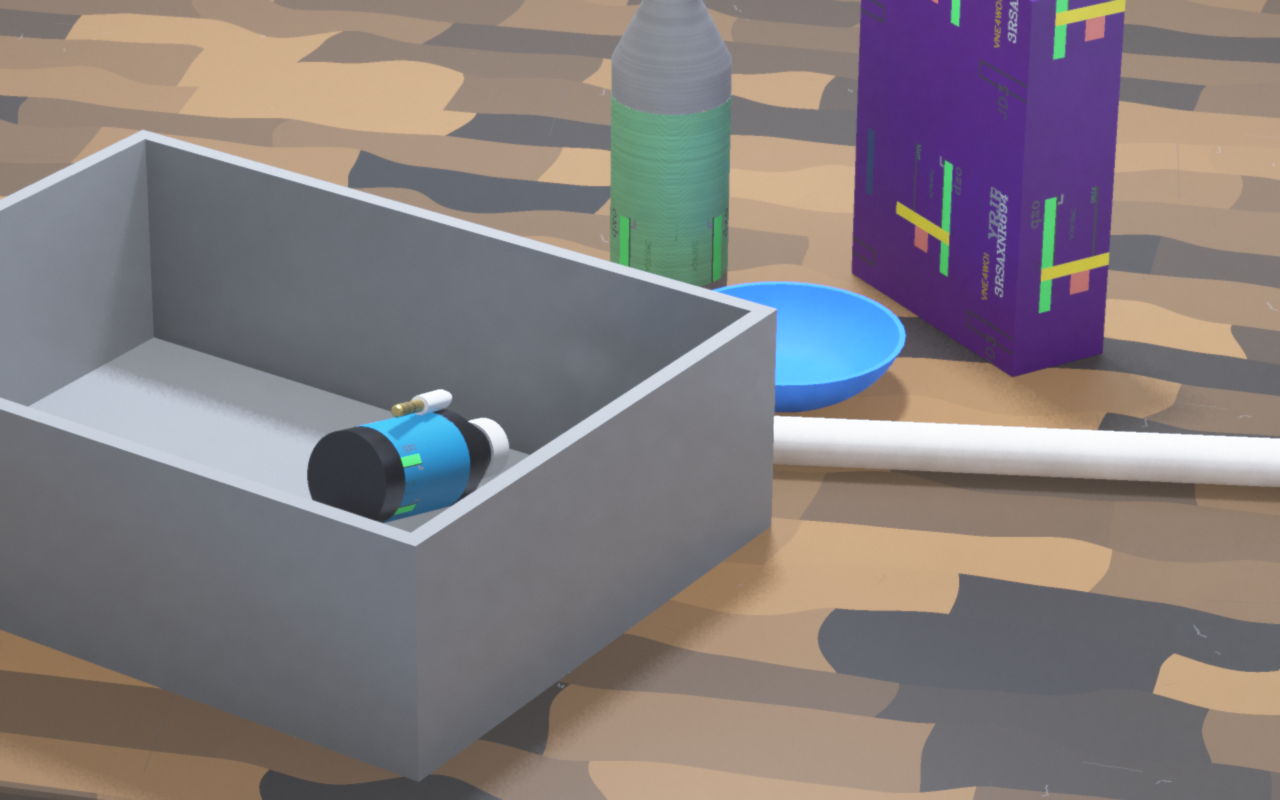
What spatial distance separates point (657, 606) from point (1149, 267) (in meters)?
0.495

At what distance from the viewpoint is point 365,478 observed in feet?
6.809

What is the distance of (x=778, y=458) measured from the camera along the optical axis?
7.223ft

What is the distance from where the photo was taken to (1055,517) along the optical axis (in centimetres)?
216.5

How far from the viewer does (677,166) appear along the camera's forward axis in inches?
92.10

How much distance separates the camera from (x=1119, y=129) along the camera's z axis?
8.616 ft

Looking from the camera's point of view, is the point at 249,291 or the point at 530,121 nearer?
the point at 249,291

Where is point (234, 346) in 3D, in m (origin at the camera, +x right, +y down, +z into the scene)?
(-0.218, -0.029, 2.306)

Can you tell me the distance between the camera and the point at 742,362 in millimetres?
2084

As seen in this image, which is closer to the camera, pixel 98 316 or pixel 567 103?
pixel 98 316

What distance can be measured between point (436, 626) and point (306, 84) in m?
0.835

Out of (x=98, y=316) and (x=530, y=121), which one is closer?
(x=98, y=316)

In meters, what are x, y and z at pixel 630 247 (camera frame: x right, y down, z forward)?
(-0.005, -0.084, 2.369)

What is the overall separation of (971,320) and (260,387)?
387 mm

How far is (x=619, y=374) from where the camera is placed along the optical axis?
2161 millimetres

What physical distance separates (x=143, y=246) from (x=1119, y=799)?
26.45 inches

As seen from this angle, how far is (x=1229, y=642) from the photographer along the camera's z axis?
6.729 feet
